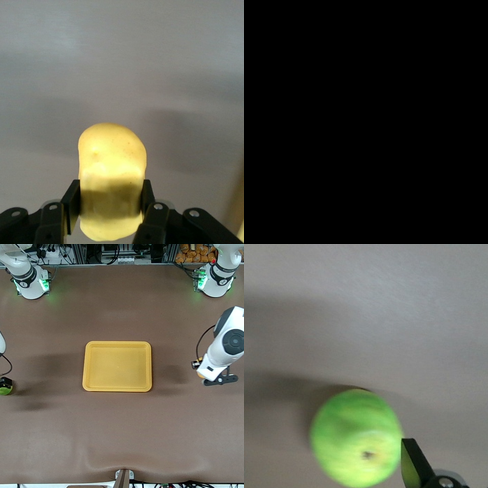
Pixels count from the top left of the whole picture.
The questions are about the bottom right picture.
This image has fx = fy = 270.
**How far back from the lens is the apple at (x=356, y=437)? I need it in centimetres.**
20.1 centimeters

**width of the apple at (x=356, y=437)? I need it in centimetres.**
7.3 centimeters

